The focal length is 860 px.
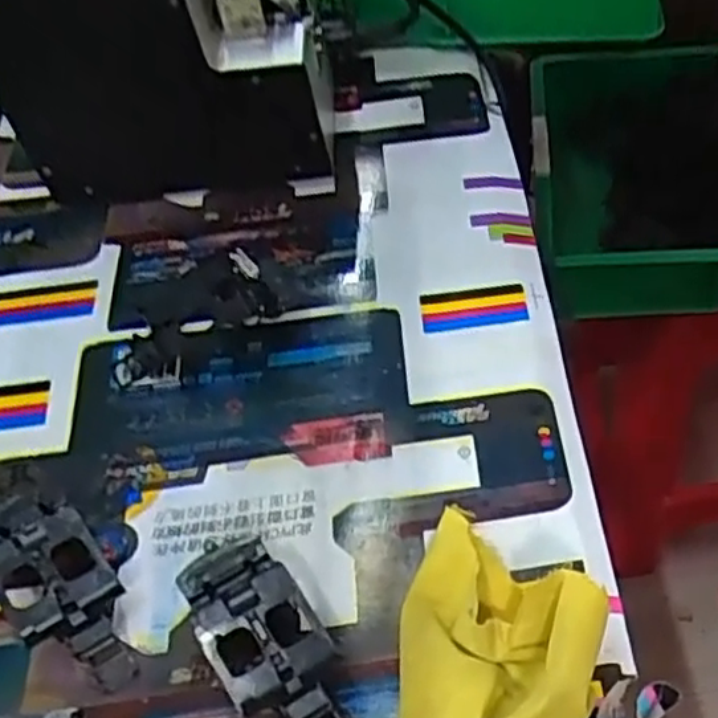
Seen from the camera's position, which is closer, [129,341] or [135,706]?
[135,706]

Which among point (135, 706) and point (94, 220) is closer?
point (135, 706)

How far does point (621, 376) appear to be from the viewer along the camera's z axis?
4.135 ft

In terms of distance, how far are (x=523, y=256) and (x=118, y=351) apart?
0.242m

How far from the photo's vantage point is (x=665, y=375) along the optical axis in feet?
4.138

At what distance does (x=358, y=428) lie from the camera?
18.51 inches

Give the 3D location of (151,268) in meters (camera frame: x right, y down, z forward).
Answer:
(-0.119, -0.049, 0.579)

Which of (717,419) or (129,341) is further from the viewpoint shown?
(717,419)

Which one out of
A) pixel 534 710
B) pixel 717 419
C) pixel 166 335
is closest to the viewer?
pixel 534 710

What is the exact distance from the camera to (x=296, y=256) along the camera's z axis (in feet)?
1.865

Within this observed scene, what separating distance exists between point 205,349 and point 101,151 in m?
0.157

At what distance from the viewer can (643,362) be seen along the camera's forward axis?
1238mm

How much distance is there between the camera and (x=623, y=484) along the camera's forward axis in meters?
1.389

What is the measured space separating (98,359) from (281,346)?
10.2 cm

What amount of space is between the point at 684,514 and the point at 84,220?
2.618 ft

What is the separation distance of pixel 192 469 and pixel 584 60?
0.657 metres

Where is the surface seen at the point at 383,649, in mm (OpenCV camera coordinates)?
(10, 132, 381)

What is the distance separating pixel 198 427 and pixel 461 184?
23.8 cm

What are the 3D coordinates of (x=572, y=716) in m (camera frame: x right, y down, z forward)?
(0.082, 0.139, 0.309)

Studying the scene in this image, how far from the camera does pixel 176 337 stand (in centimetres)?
52.0

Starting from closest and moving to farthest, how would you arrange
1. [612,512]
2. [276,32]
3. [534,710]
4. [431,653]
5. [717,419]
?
[534,710] < [431,653] < [276,32] < [612,512] < [717,419]

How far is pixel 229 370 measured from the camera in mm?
519

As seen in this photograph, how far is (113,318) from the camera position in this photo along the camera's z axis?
552 mm
